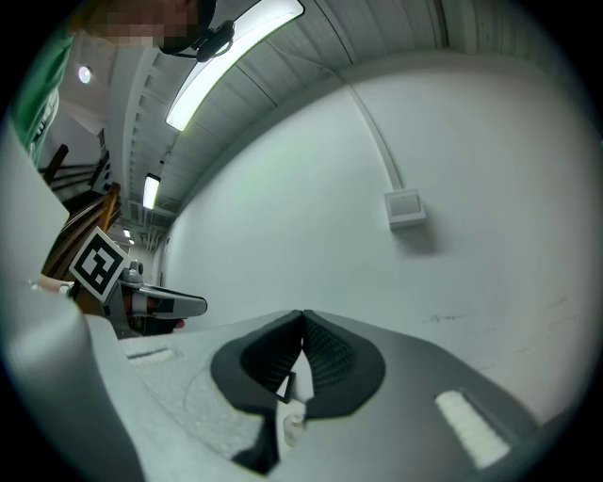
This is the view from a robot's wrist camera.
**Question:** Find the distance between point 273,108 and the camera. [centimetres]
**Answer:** That's 99.0 centimetres.

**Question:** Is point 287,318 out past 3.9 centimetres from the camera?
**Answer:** yep

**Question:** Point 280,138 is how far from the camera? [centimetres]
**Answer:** Its depth is about 74.1 centimetres.

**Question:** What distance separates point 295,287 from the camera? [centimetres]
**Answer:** Point 295,287 sits about 45.1 centimetres away.

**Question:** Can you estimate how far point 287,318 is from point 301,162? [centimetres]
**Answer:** Around 63.0 centimetres.

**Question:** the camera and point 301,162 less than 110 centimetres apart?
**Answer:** yep

